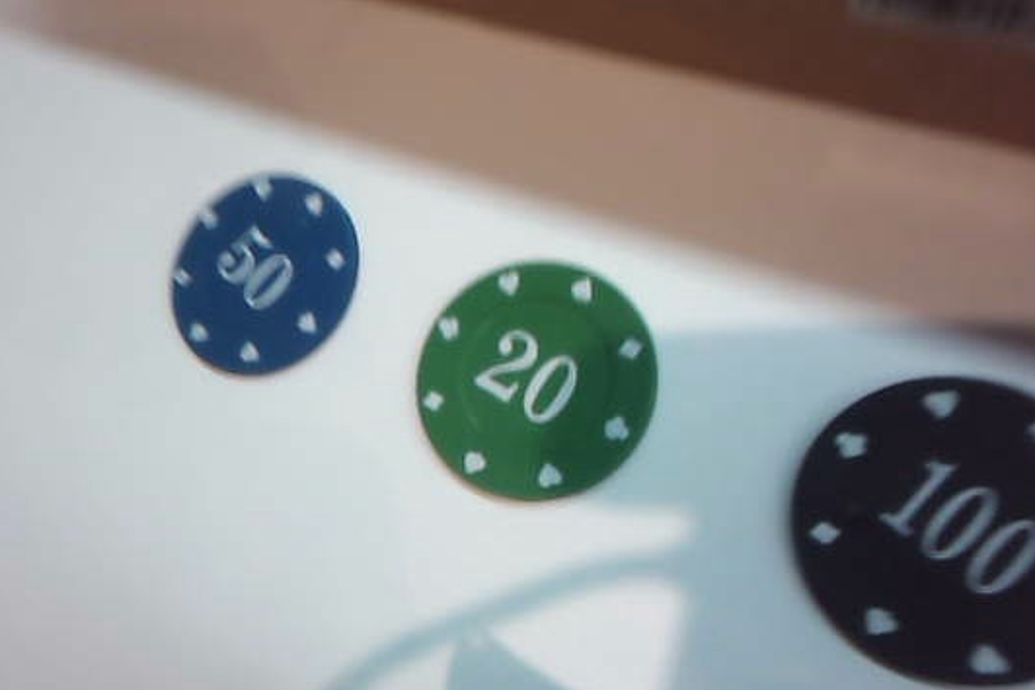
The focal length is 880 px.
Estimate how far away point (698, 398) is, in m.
0.129
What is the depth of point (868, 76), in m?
0.121
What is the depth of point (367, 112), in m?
0.163
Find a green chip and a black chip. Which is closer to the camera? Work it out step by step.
Green chip: at (536, 369), depth ≈ 13.8 cm
Black chip: at (922, 507), depth ≈ 11.5 cm
Depths: 11.5 < 13.8
Answer: black chip
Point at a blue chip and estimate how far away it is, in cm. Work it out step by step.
Position in the image: (264, 277)
Edge pixels: (222, 367), (309, 182)
Span in pixels = sqrt((309 - 222)^2 + (367 - 182)^2) = 204 px
True span ≈ 3.7 cm
Distance = focal length * true span / span in pixels = 880 * 3.7 / 204 = 16.0 cm
